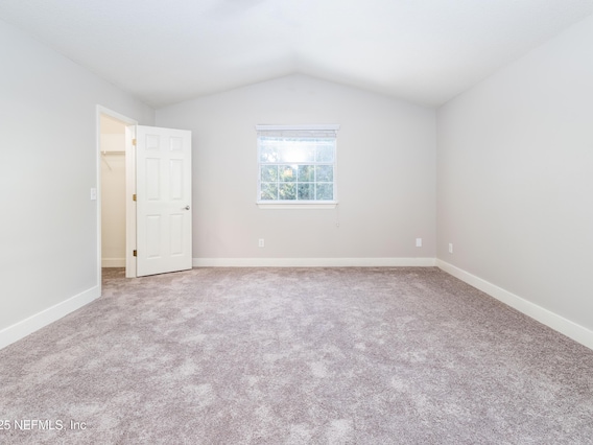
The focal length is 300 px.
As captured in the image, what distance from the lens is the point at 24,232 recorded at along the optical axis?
2.38m

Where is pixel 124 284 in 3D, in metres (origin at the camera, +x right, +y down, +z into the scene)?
(-2.08, 0.76, 3.73)

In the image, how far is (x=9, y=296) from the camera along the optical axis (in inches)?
89.5

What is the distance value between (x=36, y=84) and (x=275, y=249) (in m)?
3.18

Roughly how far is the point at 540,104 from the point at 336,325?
2.53m

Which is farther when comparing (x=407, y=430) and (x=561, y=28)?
(x=561, y=28)

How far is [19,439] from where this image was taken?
4.22 ft

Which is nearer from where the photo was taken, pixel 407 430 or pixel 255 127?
pixel 407 430

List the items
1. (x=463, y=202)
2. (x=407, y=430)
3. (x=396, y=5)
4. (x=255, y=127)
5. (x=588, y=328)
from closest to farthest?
(x=407, y=430) → (x=588, y=328) → (x=396, y=5) → (x=463, y=202) → (x=255, y=127)

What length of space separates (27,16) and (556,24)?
386 cm

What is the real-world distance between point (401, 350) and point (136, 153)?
3890mm

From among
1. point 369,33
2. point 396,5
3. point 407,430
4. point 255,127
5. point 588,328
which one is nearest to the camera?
point 407,430

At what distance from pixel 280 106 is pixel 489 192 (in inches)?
121

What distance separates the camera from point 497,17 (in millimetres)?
2217

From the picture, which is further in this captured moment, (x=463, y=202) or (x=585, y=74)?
(x=463, y=202)

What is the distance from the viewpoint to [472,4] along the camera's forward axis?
2.17 m

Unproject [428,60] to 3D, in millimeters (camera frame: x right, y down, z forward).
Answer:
(1400, -1713, 3113)

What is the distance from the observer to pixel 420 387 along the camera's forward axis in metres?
1.58

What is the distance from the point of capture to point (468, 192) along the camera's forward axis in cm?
360

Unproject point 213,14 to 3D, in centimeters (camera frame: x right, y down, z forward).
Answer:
(-71, -180, 262)

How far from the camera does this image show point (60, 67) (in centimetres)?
274

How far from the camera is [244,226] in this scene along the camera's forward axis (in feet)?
15.2

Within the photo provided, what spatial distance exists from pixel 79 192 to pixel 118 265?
203cm
